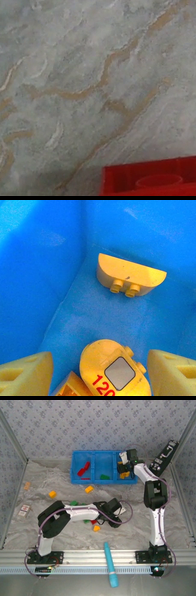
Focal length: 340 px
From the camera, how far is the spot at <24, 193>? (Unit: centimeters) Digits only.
11
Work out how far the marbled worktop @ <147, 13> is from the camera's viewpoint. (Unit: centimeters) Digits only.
11
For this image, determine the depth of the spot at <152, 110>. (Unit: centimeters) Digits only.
11
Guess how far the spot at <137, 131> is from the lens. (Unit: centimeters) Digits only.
11
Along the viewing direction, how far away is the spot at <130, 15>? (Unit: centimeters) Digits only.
11
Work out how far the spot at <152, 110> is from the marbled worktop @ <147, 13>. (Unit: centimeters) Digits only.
3
